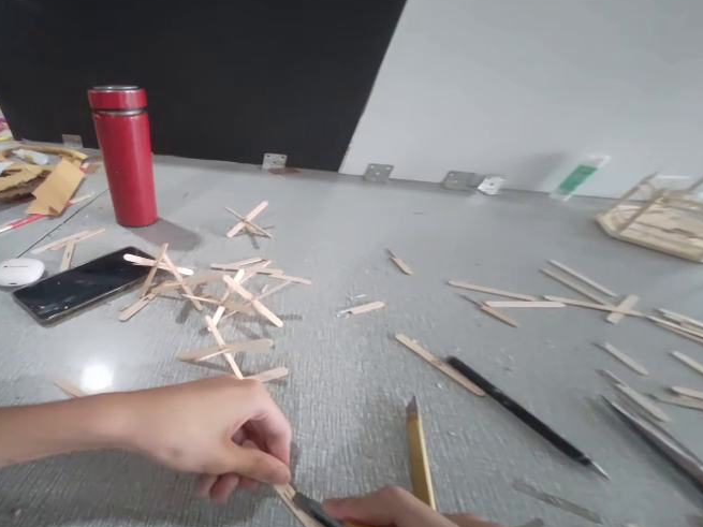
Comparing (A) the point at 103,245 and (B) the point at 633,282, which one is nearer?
(A) the point at 103,245

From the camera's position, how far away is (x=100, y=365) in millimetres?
247

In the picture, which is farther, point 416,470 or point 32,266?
point 32,266

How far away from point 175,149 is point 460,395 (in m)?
0.771

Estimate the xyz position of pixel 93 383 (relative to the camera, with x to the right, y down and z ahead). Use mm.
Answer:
(-205, 135, 231)

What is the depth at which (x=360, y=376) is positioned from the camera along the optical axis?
337mm

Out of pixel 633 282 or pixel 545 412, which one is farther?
pixel 633 282

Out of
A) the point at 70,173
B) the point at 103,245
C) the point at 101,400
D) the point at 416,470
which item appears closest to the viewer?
the point at 101,400

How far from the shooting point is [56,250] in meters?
0.356

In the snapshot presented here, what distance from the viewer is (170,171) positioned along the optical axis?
66.0 centimetres

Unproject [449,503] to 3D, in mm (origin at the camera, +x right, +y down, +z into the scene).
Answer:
(62, 212, 264)

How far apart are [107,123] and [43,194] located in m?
0.223

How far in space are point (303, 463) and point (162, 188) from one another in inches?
23.42

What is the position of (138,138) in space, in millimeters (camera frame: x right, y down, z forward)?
(-248, -208, 377)

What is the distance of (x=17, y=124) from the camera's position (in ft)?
1.988

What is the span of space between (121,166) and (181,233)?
0.142 meters

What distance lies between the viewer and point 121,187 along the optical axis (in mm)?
406

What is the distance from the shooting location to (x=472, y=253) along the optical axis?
612mm

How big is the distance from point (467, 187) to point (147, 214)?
67.1cm

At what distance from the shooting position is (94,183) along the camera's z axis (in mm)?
537

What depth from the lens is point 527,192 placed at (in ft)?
3.074

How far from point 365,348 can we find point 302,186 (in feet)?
1.617

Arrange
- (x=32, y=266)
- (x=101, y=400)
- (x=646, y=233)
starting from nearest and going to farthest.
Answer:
(x=101, y=400) → (x=32, y=266) → (x=646, y=233)
